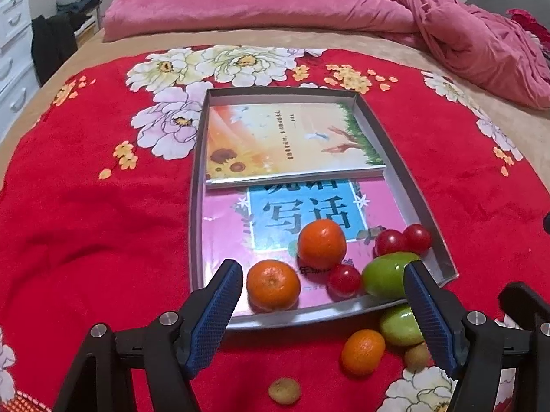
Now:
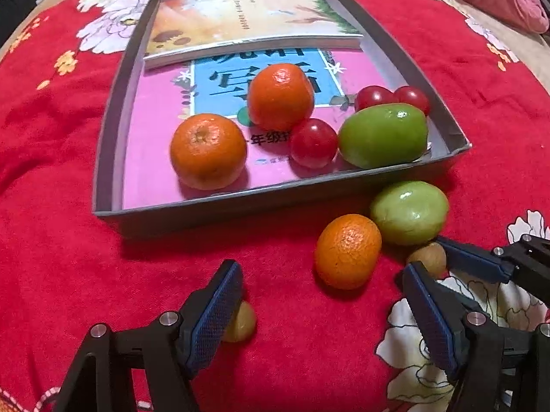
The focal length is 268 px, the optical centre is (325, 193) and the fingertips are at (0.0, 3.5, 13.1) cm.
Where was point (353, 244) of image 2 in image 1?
[366, 348]
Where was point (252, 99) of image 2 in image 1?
[301, 246]
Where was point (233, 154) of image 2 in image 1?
[293, 293]
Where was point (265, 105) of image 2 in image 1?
[313, 254]
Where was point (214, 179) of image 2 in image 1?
[279, 308]
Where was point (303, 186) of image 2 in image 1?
[337, 318]
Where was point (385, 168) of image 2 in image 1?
[391, 303]
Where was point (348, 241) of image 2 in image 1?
[364, 346]
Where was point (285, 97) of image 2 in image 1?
[326, 252]
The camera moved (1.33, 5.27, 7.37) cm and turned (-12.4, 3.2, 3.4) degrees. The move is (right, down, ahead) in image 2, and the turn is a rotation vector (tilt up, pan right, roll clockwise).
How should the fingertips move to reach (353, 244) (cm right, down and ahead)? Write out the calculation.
Match in image 1: (366, 348)
Lens distortion: too large to triangulate
Depth: about 12.6 cm
Right of the camera = (x - centre x) * depth / focal length = (353 - 325) * 12.6 / 268 = 1.3 cm
Down from the camera = (y - centre y) * depth / focal length = (244 - 193) * 12.6 / 268 = 2.4 cm
From the fingertips = (right, down, depth) - fingertips = (1.3, 2.4, 12.6) - (0.0, 3.5, 13.1) = (1.3, -1.1, -0.5) cm
Between the fingers? maybe
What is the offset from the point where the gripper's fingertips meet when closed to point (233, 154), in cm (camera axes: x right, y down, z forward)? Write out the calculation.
Match in image 1: (293, 293)
Lens distortion: too large to triangulate
Depth: about 12.2 cm
Right of the camera: about -4.4 cm
Down from the camera: about -1.9 cm
From the fingertips = (right, down, depth) - fingertips = (-4.4, -1.9, 12.2) - (0.0, 3.5, 13.1) = (-4.4, -5.4, -0.9) cm
Between the fingers? no
